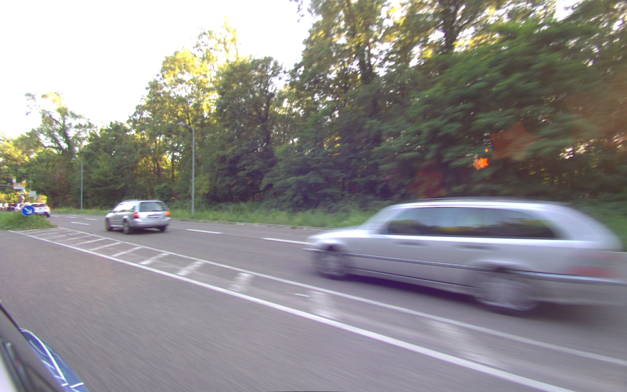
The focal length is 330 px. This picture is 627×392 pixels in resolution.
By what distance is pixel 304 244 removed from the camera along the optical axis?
33.7 feet

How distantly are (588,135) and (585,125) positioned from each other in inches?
16.8

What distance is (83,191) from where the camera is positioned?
46.9 metres

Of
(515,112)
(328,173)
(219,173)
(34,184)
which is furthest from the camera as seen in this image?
(34,184)

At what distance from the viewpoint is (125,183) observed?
4922 cm

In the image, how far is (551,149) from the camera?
486 inches

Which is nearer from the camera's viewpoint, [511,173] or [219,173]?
[511,173]

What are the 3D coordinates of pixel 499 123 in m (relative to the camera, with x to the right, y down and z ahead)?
(7.95, -2.88, 13.60)

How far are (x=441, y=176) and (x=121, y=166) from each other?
47.4 m

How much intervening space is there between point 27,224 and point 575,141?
26374mm

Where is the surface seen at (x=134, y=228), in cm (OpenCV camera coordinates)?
(-719, 136, 1345)

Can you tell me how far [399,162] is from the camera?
18139mm

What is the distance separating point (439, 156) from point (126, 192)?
47738mm

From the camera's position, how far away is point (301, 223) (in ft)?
53.0

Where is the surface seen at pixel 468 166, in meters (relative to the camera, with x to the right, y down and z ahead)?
(8.56, -1.46, 17.49)

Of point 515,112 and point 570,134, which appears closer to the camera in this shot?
point 570,134

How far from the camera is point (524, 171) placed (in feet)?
53.7

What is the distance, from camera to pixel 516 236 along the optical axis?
4.03 m

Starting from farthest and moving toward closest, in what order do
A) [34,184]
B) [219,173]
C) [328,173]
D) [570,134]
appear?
1. [34,184]
2. [219,173]
3. [328,173]
4. [570,134]

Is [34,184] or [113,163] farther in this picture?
[34,184]

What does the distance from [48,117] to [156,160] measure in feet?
67.9

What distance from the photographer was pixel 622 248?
3.26 metres

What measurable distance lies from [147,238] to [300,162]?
14.3 metres
